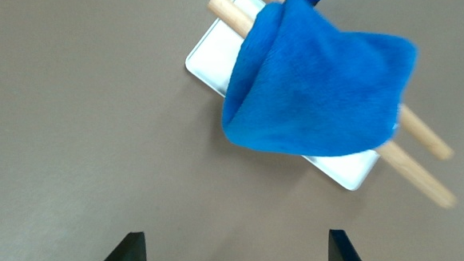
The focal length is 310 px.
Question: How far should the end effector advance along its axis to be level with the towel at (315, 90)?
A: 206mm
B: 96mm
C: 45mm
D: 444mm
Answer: C

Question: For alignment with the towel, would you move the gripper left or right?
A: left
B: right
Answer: B

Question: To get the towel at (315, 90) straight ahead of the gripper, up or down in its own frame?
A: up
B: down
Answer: A

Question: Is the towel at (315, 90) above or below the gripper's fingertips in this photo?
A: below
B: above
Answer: B

